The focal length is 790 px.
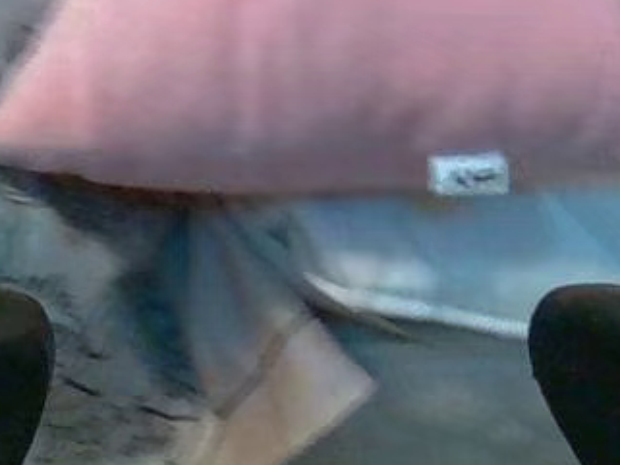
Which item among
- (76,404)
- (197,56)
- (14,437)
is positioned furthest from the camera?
(76,404)

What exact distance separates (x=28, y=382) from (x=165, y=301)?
1.117 ft

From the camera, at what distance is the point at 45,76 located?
0.34 meters

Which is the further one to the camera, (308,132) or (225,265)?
(225,265)

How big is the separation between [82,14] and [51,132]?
6.1 cm

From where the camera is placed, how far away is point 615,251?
414mm

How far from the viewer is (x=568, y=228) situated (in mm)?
412

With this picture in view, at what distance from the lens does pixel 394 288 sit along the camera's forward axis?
0.41m

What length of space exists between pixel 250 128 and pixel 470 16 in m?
0.10

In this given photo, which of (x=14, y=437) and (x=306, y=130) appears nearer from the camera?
(x=14, y=437)

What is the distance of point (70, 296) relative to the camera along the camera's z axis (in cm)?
35.5

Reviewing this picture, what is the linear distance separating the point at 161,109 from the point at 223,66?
3.1 centimetres

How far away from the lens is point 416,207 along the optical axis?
1.315 ft

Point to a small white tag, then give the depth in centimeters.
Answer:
(466, 176), 35.3 centimeters

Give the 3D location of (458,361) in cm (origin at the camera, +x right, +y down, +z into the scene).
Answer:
(8.0, 7.1, 44.3)

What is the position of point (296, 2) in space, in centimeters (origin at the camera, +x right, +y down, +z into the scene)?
(-0.6, -9.5, 33.1)

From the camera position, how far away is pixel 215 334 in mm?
455

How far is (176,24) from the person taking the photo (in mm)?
332
